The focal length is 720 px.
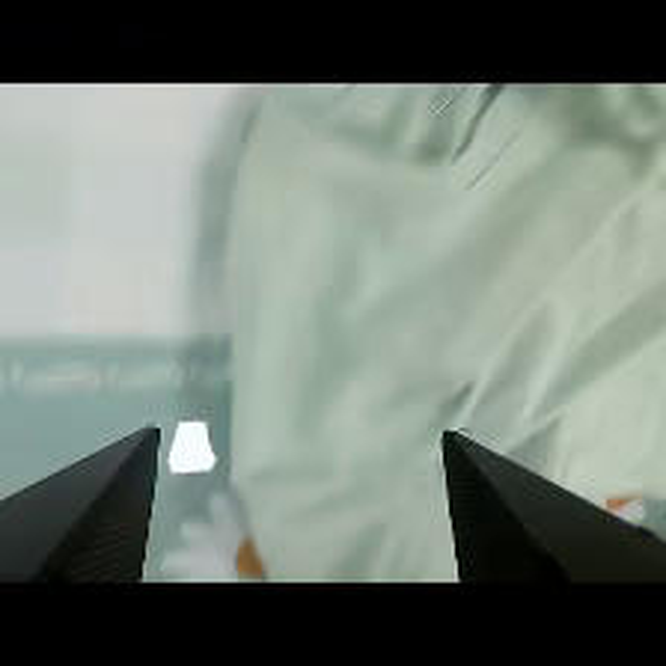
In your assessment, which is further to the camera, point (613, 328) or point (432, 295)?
point (613, 328)

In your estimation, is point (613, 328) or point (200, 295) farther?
point (613, 328)

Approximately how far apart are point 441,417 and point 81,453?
0.649 feet

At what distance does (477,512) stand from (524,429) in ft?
1.183

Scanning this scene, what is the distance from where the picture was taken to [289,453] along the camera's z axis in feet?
1.165

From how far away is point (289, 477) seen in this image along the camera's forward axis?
1.186 feet

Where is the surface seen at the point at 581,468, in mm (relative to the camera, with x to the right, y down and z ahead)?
(190, 87, 500)

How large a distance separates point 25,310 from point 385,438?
20.0 centimetres

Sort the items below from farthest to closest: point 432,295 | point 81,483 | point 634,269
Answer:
1. point 634,269
2. point 432,295
3. point 81,483

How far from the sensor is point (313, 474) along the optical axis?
1.212 ft

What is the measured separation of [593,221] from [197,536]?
269 mm

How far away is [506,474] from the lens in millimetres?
100

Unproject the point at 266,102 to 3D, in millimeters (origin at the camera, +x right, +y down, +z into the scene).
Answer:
(-17, -92, 272)

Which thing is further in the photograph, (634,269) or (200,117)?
(634,269)

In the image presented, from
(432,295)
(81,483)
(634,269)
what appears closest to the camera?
(81,483)

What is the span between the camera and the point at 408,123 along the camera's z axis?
30.6 centimetres

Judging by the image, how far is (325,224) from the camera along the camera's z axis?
0.308 meters

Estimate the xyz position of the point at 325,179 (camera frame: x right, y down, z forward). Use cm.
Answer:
(0.6, -6.9, 29.8)

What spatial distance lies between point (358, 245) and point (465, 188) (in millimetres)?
61

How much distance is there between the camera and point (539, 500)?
0.091m

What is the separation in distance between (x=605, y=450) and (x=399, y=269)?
0.850 ft

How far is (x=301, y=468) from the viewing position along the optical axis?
36.3 centimetres

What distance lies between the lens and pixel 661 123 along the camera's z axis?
0.384 meters
